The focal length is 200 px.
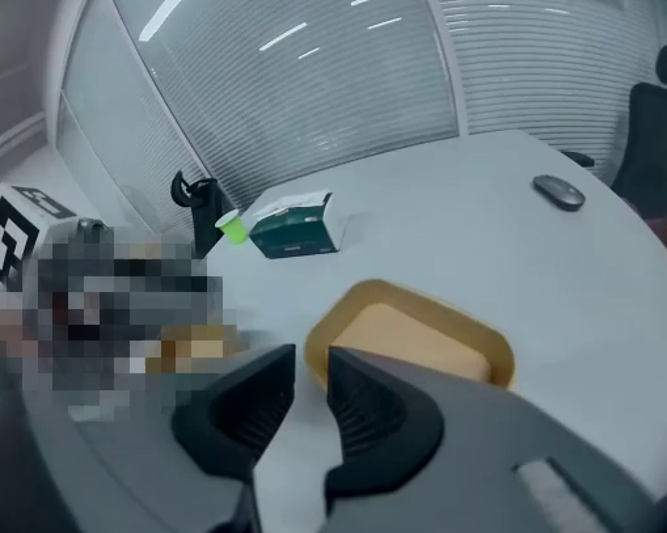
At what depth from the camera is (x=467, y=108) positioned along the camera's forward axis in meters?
0.447

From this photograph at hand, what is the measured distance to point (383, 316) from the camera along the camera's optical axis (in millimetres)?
221

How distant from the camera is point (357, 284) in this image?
214 mm

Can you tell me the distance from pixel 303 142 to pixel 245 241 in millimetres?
444

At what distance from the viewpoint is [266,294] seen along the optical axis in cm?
32.1

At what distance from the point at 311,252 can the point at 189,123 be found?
910 mm

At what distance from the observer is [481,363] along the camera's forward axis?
0.150 m

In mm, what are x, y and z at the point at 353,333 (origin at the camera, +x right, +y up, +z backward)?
(23, -75, -220)

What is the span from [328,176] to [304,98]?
285mm

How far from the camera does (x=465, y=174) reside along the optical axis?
358 mm

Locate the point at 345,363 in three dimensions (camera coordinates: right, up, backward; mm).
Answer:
(6, -47, -92)

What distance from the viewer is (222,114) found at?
591 millimetres

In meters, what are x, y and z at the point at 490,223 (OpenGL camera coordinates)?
(0.235, 0.060, -0.254)

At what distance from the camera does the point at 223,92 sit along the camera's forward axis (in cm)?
52.1

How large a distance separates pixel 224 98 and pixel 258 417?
933 mm

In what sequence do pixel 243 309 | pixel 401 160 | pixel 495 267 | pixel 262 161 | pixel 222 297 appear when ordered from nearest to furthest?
pixel 495 267
pixel 243 309
pixel 222 297
pixel 401 160
pixel 262 161

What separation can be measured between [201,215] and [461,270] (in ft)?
3.197

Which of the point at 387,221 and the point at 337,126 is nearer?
the point at 387,221

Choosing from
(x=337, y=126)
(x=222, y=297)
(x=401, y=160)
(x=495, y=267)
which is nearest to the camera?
(x=495, y=267)

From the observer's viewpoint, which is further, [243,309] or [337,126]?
[337,126]

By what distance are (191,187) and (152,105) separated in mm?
515

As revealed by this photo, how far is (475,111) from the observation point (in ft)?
1.473
